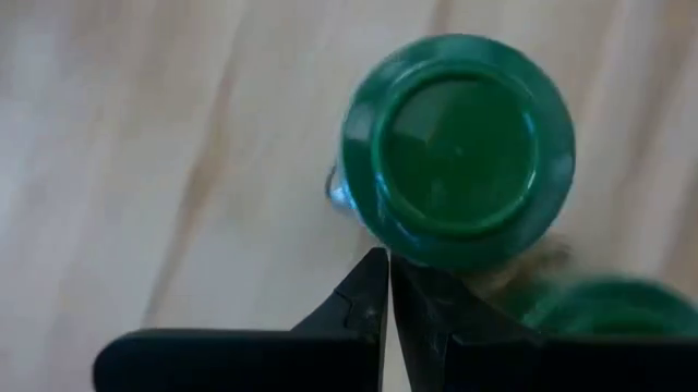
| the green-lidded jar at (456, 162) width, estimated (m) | 0.043 |
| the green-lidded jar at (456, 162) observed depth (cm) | 6.1 |
